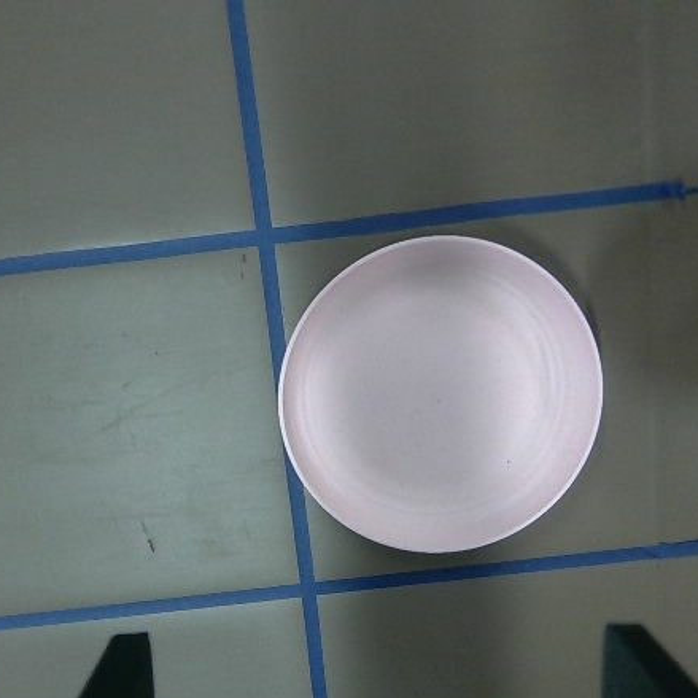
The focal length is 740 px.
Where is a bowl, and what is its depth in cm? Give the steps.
Location: (442, 382)
Opposite edges: (325, 509), (554, 280)
Span in the image = √((554 - 325)² + (509 - 280)²) = 324 px
Actual span ≈ 19.9 cm
Distance from the camera = focal length × actual span / span in the image = 740 × 19.9 / 324 = 45.5 cm
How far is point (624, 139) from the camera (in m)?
0.446
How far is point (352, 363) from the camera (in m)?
0.469
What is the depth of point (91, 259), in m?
0.460
